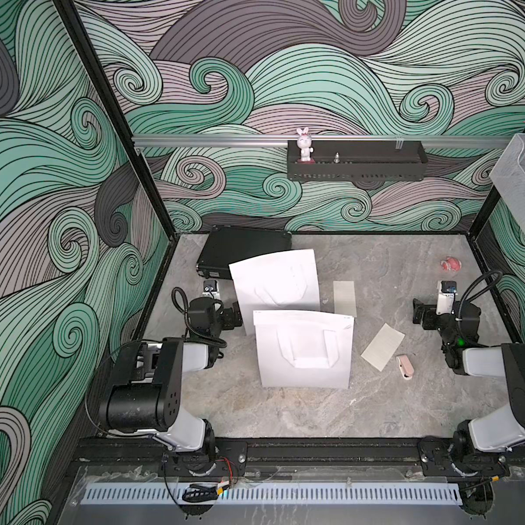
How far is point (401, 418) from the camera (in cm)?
81.3
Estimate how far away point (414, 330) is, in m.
0.97
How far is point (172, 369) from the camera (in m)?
0.48
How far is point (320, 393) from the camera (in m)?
0.85
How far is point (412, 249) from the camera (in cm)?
119.6
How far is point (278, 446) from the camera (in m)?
0.78
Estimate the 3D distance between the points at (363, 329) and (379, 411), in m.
0.24
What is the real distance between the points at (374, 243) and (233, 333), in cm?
61.3
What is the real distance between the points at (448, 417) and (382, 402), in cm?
16.9
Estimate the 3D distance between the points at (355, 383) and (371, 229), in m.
0.62
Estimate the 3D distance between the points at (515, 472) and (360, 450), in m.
0.35
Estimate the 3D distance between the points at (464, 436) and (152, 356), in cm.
63.8
